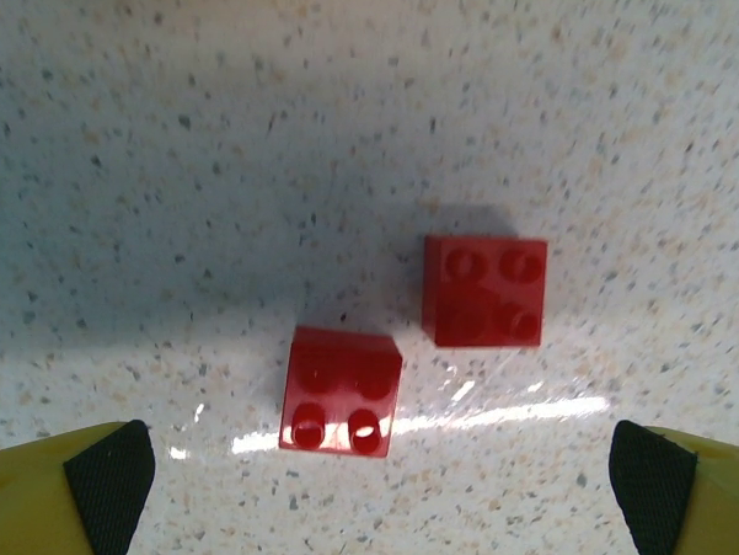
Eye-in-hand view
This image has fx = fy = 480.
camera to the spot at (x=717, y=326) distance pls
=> 16.4 cm
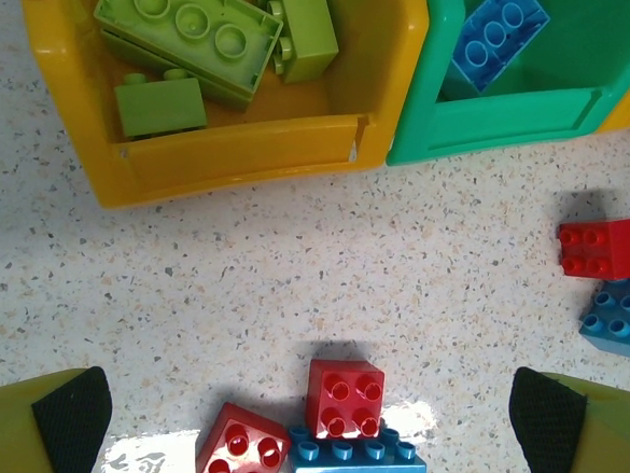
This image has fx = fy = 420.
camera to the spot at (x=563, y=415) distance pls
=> 7.6 cm
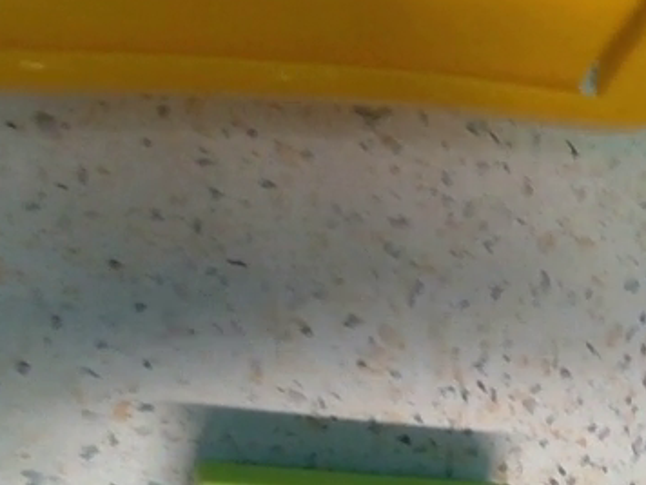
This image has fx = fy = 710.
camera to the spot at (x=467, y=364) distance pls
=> 14.0 cm
